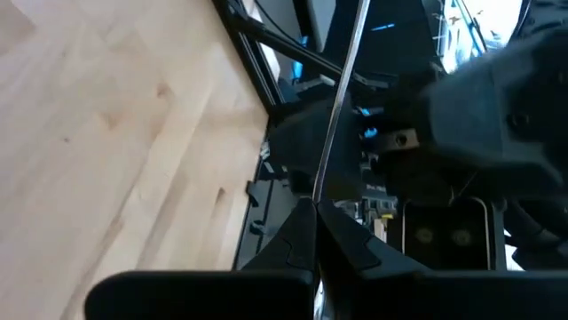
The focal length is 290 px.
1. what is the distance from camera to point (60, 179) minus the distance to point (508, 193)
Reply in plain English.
117 millimetres more distance.
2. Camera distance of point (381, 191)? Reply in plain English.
Depth: 166 millimetres.
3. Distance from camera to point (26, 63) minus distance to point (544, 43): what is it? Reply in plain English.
Point (26, 63) is 114 millimetres farther back.
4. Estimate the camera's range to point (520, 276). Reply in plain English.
Roughly 35 millimetres from the viewpoint.
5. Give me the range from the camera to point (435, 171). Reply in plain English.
Maybe 145 millimetres.
